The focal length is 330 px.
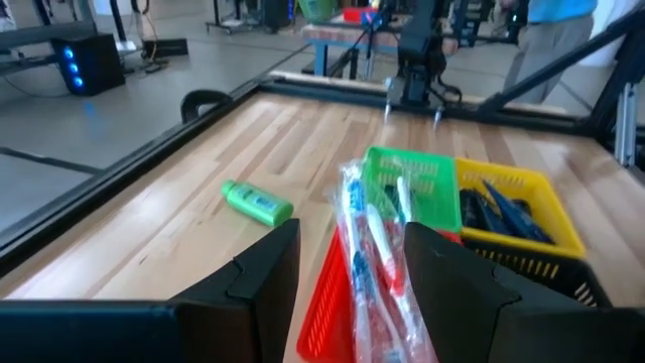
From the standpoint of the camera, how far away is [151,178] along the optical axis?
18.00 inches

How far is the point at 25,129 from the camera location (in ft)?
8.177

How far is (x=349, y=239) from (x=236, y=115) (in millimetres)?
470

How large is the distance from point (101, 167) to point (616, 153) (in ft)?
8.148

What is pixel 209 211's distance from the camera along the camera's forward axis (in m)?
0.405

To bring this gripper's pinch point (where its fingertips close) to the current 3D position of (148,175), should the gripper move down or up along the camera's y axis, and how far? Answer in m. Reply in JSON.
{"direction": "up", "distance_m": 0.031}

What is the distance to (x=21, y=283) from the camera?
302 millimetres

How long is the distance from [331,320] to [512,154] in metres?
0.483

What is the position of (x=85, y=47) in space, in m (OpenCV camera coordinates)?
(-2.229, -1.268, 3.004)

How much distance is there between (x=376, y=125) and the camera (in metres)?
0.661

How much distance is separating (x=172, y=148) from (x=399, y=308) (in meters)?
0.431

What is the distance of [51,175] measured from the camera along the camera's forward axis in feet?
6.517

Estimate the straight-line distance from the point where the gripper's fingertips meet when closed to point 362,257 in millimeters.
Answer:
173

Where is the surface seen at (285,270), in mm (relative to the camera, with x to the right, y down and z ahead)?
(-10, 22, 82)

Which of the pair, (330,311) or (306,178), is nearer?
(330,311)

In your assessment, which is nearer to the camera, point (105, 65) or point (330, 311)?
point (330, 311)

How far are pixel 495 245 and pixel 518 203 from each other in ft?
0.418

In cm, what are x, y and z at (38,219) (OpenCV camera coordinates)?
(-31.2, 3.8, 35.3)

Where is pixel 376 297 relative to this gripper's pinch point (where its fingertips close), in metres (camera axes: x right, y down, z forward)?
(0.031, 0.071, 0.149)

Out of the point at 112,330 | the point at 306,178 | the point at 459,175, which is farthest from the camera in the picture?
the point at 306,178

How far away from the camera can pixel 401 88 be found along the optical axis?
2.465 ft

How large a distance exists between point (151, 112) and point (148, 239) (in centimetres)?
295.0

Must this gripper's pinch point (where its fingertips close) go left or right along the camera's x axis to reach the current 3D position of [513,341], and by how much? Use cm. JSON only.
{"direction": "right", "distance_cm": 2.3}

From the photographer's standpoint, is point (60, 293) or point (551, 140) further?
point (551, 140)

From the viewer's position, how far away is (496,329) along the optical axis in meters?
0.061

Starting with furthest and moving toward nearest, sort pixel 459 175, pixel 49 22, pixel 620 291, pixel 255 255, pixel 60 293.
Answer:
pixel 49 22 → pixel 459 175 → pixel 620 291 → pixel 60 293 → pixel 255 255

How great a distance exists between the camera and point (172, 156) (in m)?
0.512
